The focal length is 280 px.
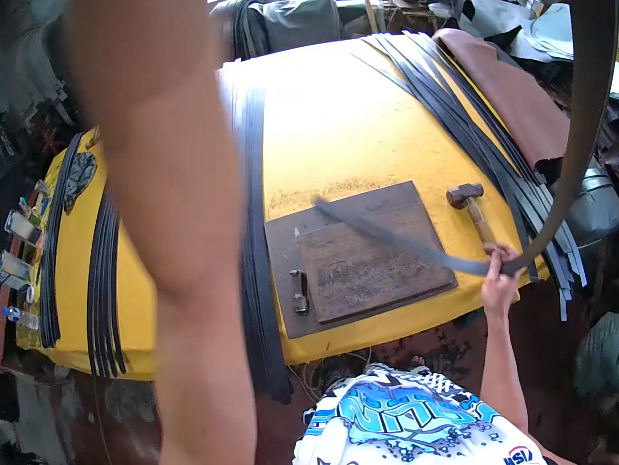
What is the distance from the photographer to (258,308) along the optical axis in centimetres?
62.3

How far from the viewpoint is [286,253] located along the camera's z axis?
2.198 ft

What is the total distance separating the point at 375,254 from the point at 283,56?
1027mm

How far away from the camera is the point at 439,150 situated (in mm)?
746

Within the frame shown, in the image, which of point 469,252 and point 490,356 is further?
point 469,252

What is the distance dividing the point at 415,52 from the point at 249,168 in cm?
90.2

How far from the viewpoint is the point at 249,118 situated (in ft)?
3.025

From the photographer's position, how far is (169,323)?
0.511 ft

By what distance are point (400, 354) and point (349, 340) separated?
0.858 meters

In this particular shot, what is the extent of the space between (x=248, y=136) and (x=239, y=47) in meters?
1.160

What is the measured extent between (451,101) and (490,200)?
428 mm

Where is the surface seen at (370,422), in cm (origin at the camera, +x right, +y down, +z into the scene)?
(6.5, 22.9, 27.6)

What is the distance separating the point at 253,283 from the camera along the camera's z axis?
2.139 ft

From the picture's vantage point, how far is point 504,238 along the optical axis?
57.2 cm

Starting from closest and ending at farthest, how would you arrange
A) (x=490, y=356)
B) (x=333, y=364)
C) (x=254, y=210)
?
(x=490, y=356), (x=254, y=210), (x=333, y=364)

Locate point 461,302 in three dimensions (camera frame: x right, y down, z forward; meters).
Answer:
(0.344, 0.162, 0.562)

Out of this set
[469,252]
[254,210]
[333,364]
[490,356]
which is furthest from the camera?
[333,364]

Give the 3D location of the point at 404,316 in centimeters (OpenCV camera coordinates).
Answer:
(20.6, 18.6, 57.8)

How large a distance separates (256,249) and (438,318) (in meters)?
0.466

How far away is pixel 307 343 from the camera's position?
600 mm

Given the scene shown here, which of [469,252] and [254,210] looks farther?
[254,210]

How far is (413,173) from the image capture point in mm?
727
